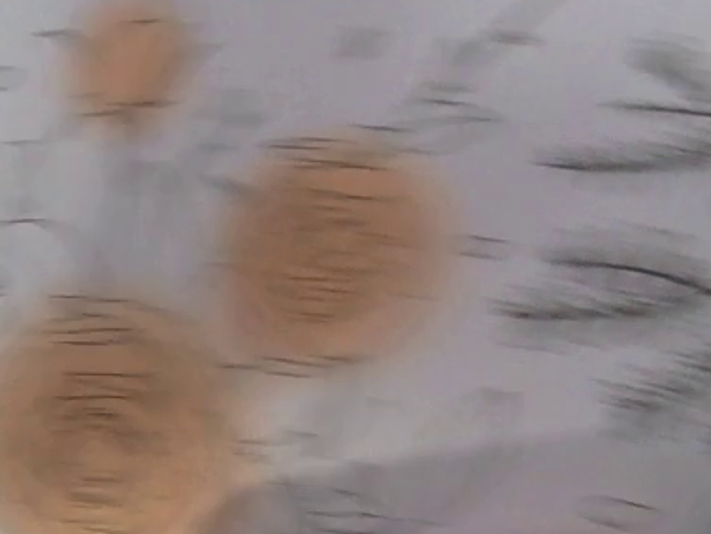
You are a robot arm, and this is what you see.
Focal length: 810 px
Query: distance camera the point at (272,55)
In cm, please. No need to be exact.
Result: 11 cm.
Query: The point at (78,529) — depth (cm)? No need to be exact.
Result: 11 cm.
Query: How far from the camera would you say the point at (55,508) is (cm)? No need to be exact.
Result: 11 cm.
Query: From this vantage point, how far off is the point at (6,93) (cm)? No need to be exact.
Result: 11 cm.
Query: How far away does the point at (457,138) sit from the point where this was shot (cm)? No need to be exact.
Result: 10 cm.
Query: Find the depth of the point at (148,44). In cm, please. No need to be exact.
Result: 11 cm.
